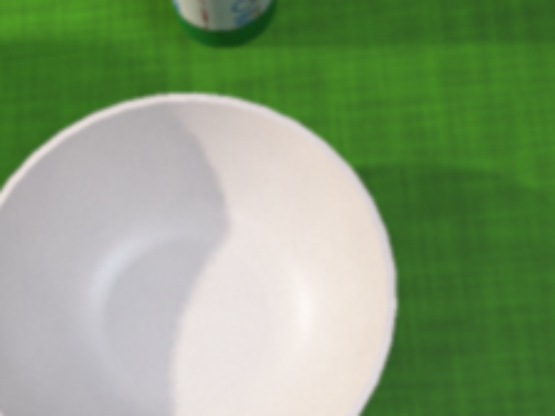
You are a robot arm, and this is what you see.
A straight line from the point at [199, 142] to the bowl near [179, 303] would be 6.5 centimetres long.
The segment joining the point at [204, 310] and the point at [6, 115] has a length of 13.2 centimetres.
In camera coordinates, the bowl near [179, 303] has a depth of 36.6 centimetres.
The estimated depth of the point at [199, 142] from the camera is 36.6 centimetres.
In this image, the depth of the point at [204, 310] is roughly 36.5 centimetres.
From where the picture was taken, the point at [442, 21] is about 41.4 centimetres away.
